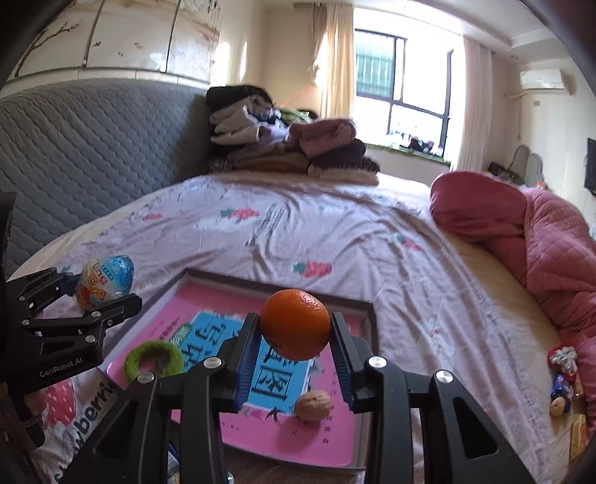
(1) To get the orange at (295, 324) to the walnut, which way does it have to go in the frame: down or up?
Solution: down
(2) Is the orange at (295, 324) slimmer than 2 centimetres? Reply YES or NO.
Solution: NO
(3) Which way, up or down in the image, would the box at (367, 317) have to slide to end up at the walnut?
Solution: down
